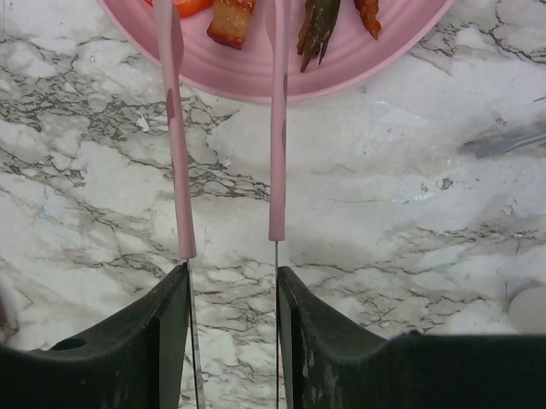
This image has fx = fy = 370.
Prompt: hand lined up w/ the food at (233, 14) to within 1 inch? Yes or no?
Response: no

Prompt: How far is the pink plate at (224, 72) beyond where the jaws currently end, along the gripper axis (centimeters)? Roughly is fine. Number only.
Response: 11

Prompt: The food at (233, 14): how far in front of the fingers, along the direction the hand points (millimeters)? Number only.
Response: 113

